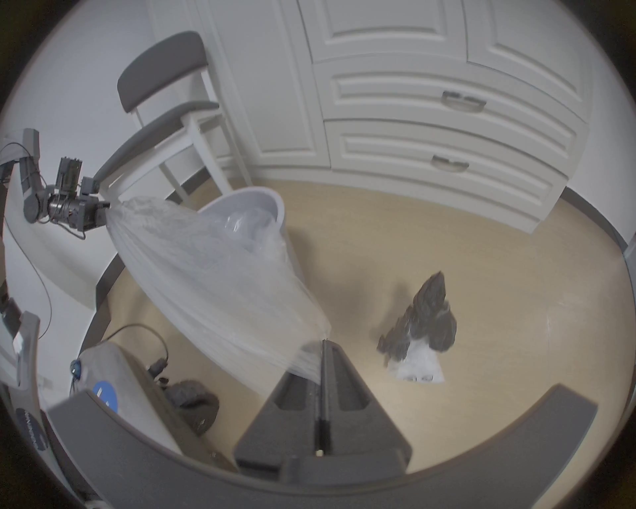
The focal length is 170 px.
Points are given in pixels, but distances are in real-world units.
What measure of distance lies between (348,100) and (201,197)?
95.4cm

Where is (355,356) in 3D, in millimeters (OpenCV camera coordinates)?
(77, 203, 311)

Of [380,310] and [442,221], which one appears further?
[442,221]

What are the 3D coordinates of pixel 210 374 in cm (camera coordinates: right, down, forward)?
(-26.0, 28.8, 32.1)

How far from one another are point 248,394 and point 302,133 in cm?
78.0

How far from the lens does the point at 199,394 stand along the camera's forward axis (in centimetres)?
23.3

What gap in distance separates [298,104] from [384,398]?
80.6 centimetres

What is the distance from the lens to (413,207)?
52.3cm

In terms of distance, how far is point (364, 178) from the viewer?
1.928 feet

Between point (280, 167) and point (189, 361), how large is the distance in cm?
80.4

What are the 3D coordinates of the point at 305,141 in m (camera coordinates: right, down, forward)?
(-0.044, -0.416, 0.561)

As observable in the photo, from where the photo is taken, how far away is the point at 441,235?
1.443ft

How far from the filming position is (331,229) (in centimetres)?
53.2

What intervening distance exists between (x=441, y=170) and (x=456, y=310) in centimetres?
39.5

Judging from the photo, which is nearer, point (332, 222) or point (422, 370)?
point (422, 370)

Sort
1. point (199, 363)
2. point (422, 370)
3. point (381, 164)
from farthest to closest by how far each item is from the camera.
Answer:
point (381, 164), point (199, 363), point (422, 370)

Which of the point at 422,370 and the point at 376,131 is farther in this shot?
the point at 376,131

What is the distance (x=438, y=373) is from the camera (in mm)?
223

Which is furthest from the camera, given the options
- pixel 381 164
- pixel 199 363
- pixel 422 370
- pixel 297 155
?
pixel 297 155

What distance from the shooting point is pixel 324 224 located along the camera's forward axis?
0.551 m

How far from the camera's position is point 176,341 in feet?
1.255

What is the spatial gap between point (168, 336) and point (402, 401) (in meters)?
0.638

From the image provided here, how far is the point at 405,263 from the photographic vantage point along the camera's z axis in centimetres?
41.1
